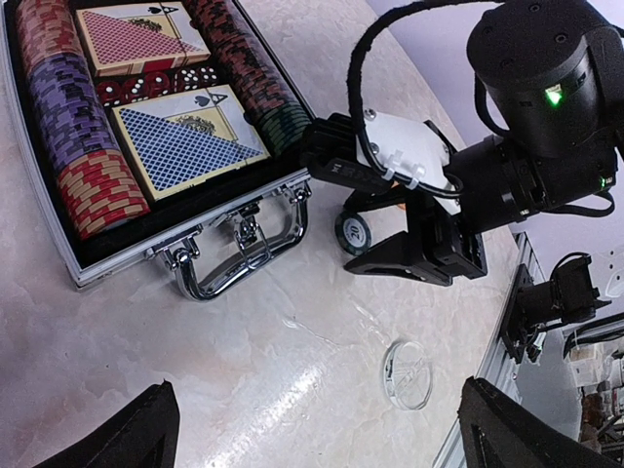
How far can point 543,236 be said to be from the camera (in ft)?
2.044

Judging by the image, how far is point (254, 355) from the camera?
7.91 inches

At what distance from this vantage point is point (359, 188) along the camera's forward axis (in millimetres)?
191

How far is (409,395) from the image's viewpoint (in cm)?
27.0

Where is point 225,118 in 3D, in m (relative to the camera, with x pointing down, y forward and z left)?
(-0.077, 0.215, 0.058)

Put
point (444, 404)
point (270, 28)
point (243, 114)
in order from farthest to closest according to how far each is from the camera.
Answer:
point (270, 28), point (444, 404), point (243, 114)

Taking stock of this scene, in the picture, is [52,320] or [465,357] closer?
[52,320]

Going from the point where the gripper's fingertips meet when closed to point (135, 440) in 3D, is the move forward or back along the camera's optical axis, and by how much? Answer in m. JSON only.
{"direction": "back", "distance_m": 0.027}

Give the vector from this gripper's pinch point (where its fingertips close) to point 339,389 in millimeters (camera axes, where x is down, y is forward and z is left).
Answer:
(60, 135, -18)

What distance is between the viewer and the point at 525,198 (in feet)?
0.568

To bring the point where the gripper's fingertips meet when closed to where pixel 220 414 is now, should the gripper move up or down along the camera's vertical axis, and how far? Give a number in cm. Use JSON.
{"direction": "down", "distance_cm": 5.2}

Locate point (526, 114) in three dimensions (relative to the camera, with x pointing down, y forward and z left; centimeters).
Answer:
(-5.4, 12.7, -9.5)

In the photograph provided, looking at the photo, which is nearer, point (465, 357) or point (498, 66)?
point (498, 66)

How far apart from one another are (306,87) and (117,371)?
0.975 feet

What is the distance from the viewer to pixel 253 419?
184mm

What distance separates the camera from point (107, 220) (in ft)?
0.435

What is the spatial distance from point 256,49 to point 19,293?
0.739ft

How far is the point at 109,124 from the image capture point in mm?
154

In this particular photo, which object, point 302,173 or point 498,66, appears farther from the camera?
point 302,173

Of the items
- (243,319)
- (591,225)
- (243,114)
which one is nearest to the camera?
(243,319)

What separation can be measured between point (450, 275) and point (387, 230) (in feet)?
0.380

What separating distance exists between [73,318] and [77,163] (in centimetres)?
7.8

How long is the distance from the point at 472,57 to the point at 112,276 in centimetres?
21.0

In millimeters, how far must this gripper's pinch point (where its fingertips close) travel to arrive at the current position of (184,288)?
107

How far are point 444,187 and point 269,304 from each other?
130 mm

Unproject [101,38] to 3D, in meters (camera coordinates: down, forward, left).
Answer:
(-0.130, 0.172, 0.140)

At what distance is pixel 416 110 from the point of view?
1.566ft
